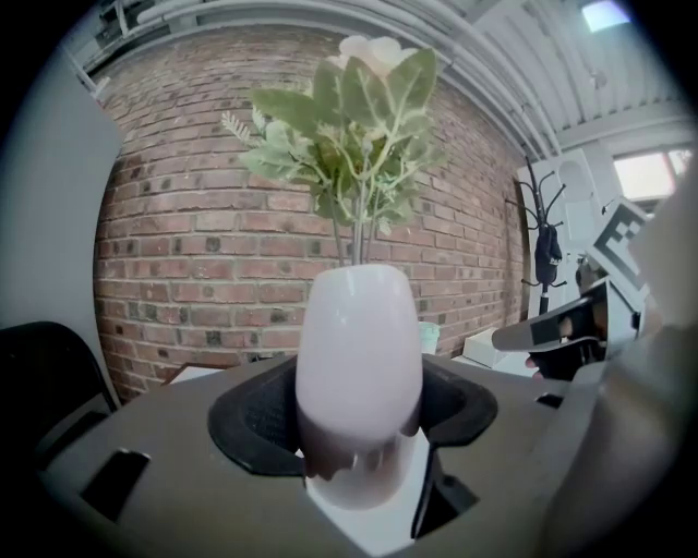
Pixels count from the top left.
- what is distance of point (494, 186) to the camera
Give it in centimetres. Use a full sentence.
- Relative to the camera, point (494, 186) sits at a depth of 73.3 cm.
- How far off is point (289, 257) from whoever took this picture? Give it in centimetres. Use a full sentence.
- The depth of point (289, 257) is 39.3 cm.
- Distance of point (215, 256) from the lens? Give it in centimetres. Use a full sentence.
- The range from the camera to point (215, 256) is 33.2 cm.
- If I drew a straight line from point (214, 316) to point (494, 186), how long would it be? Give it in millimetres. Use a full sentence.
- The segment joining point (214, 316) and point (494, 186) has a length of 1420 mm.
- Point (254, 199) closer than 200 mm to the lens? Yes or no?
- No
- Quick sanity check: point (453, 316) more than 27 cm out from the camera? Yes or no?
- Yes
